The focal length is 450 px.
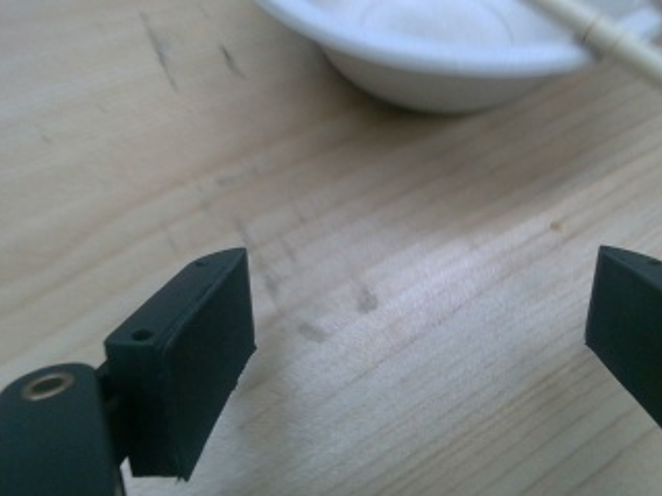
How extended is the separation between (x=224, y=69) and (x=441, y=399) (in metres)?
0.134

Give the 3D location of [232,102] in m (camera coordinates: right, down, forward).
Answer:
(-0.033, -0.050, 0.159)

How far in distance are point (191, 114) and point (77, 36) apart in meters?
0.061

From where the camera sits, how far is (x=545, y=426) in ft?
0.356

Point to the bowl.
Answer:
(454, 52)

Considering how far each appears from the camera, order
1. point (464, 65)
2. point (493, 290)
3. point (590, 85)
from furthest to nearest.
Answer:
point (590, 85), point (493, 290), point (464, 65)

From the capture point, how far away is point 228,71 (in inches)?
6.51

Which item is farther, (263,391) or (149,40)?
(149,40)

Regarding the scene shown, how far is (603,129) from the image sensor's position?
5.79 inches

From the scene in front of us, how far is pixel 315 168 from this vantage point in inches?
5.73

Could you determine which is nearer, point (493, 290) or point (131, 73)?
point (493, 290)

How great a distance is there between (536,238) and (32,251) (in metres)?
0.149

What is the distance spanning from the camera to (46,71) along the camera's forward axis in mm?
169

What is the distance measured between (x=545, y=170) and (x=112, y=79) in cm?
15.3

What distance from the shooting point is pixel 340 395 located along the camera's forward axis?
115 mm

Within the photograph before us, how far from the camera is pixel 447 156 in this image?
0.477 feet

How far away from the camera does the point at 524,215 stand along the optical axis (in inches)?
5.29

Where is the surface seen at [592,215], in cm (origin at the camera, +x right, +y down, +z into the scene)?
(8.2, -1.0, 13.3)
